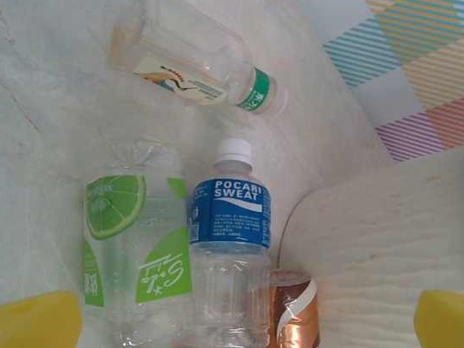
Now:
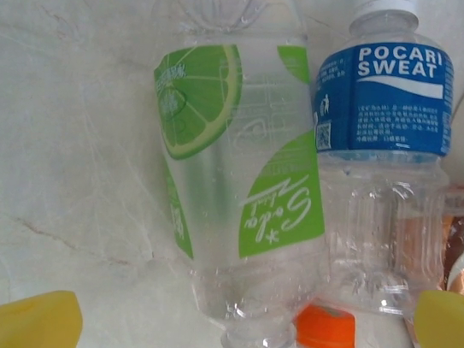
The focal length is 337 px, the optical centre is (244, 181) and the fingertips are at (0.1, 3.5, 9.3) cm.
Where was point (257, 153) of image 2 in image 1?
[151, 237]
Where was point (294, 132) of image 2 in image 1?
[174, 227]
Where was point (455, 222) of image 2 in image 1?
[278, 290]
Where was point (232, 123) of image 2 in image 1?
[138, 219]
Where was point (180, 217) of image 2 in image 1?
[96, 279]
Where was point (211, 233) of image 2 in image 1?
[118, 286]
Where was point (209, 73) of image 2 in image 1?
[127, 190]
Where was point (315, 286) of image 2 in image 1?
[184, 326]
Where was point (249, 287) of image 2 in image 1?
[141, 324]
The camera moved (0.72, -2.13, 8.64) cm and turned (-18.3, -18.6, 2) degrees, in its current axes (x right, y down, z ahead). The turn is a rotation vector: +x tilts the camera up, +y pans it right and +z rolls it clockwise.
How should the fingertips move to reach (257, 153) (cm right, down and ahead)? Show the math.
Same point in image 1: (151, 237)
Lens distortion: small
Without the rotation = (151, 237) rotated by (18.3, 18.6, -2) degrees = (264, 129)
Parallax in y = 129 - 153 = -24 px
Pixels from centre = 129 - 181 = -52 px
Depth = (focal length × move down - pixels from centre × move ahead) / parallax = (337 × (-2.13) - (-52) × 8.64) / (-24) = (-717.81 - (-449.28)) / (-24) = -268.53 / (-24) = 11.2 cm
Right of the camera = (x - centre x) × depth / focal length = (257 - 244) × 11.2 / 337 = 0.4 cm
Down from the camera = (y - centre y) × depth / focal length = (153 - 181) × 11.2 / 337 = -0.9 cm
From the fingertips = (right, down, depth) - fingertips = (0.4, -0.9, 11.2) - (0.1, 3.5, 9.3) = (0.3, -4.4, 1.9) cm
Between the fingers? no
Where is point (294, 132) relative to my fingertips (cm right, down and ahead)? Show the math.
Same point in image 1: (174, 227)
Lens distortion: small
Without the rotation = (174, 227) rotated by (18.3, 18.6, -2) degrees = (285, 118)
Parallax in y = 118 - 132 = -14 px
Pixels from centre = 118 - 181 = -63 px
Depth = (focal length × move down - pixels from centre × move ahead) / parallax = (337 × (-2.13) - (-63) × 8.64) / (-14) = (-717.81 - (-544.32)) / (-14) = -173.49 / (-14) = 12.4 cm
Right of the camera = (x - centre x) × depth / focal length = (294 - 244) × 12.4 / 337 = 1.8 cm
Down from the camera = (y - centre y) × depth / focal length = (132 - 181) × 12.4 / 337 = -1.8 cm
From the fingertips = (right, down, depth) - fingertips = (1.8, -1.8, 12.4) - (0.1, 3.5, 9.3) = (1.7, -5.3, 3.1) cm
Between the fingers? no
